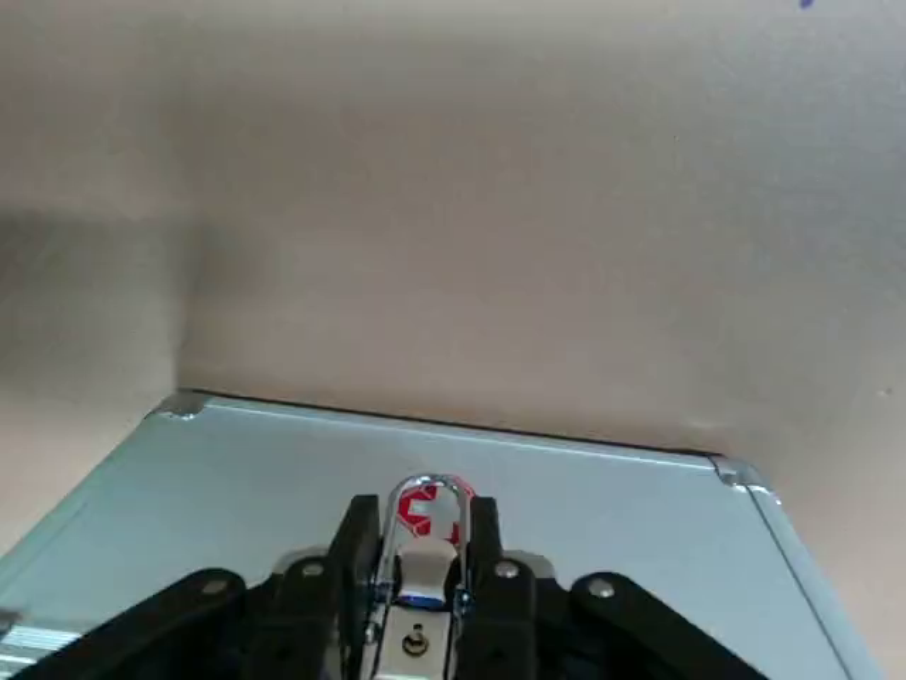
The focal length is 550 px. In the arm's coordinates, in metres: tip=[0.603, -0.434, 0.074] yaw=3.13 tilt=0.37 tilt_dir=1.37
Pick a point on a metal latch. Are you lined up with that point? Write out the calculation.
Metal latch: pixel (422, 544)
Going straight down, the gripper lands at: (426, 526)
Error right in the image: about -0.001 m
Error up in the image: about -0.003 m
Image right, in the arm's axes = (cos(yaw), sin(yaw)) = (cos(3.13), sin(3.13)) = (-1.000, 0.012)
Image up, in the arm's axes = (-sin(yaw), cos(yaw)) = (-0.012, -1.000)
Move = error right * image right + error up * image up = -0.001 * (-1.000, 0.012) + (-0.003) * (-0.012, -1.000) = (0.001, 0.003) m
Goal = tip + move = (0.603, -0.434) + (0.001, 0.003) = (0.604, -0.431) m
Length of the move = sqrt(0.001^2 + 0.003^2) = 0.003 m
Lined up (within 0.02 m)? 0.003 < 0.02, so yes
